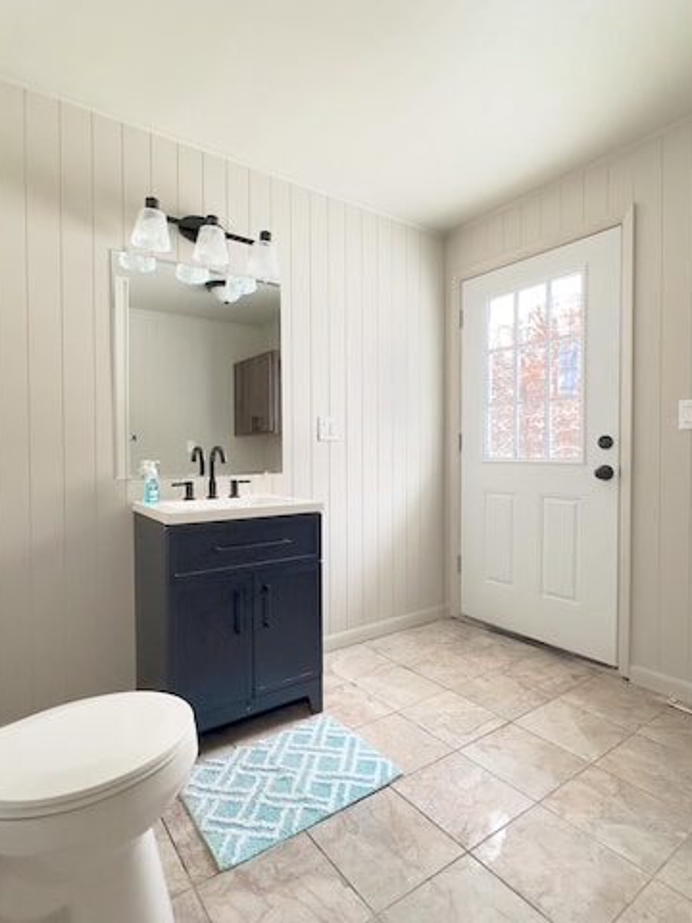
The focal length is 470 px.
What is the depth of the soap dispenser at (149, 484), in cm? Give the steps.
Edge pixels: (149, 459), (151, 504)
True span ≈ 18.2 cm
Apparent span = √((151 − 149)² + (504 − 459)²) = 45 px
Depth = focal length × true span ÷ apparent span = 470 × 18.2 ÷ 45 = 190.1 cm
